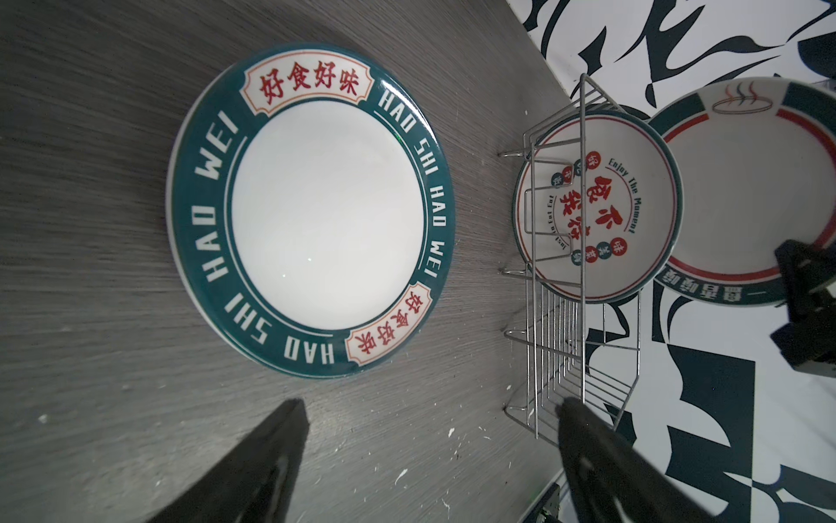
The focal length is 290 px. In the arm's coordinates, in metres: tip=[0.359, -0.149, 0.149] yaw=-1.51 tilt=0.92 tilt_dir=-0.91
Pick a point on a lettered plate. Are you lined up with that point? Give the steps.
Lettered plate: pixel (311, 209)
Going straight down, the gripper lands at: (283, 345)
Error right in the picture ≈ 0.024 m
Error up in the picture ≈ 0.078 m
Picture right, in the arm's axes = (cos(yaw), sin(yaw)) = (cos(-1.51), sin(-1.51)) = (0.061, -0.998)
Picture up, in the arm's axes = (-sin(yaw), cos(yaw)) = (0.998, 0.061)
Move = error right × picture right + error up × picture up = 0.024 × (0.061, -0.998) + 0.078 × (0.998, 0.061) = (0.079, -0.019) m
Target = tip + move = (0.359, -0.149) + (0.079, -0.019) = (0.438, -0.168) m
Length of the move = √(0.079² + (-0.019)²) = 0.081 m
Lined up (within 0.02 m)? 0.081 ≥ 0.02, so no
